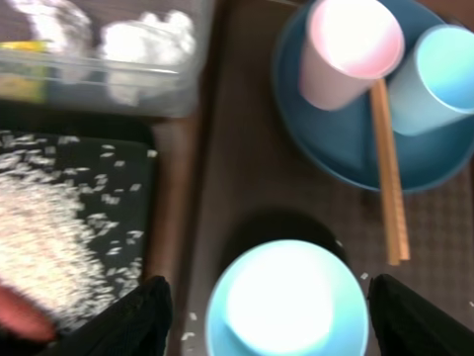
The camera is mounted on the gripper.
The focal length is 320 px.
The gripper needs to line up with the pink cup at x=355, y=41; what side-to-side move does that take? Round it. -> Maybe 7 centimetres to the right.
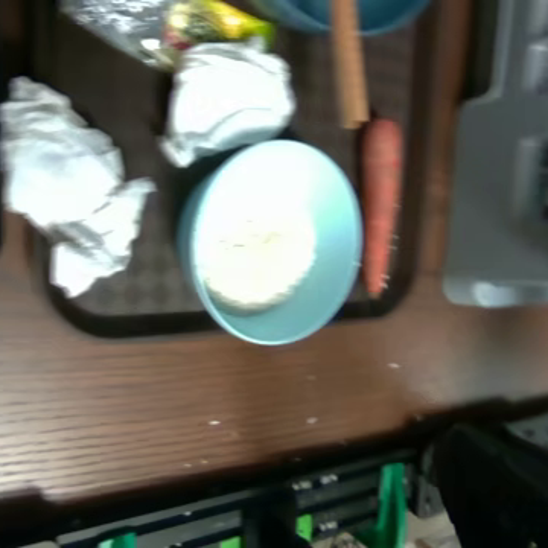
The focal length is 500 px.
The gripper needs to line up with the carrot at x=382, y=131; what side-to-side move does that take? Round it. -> Maybe 13 centimetres to the right.
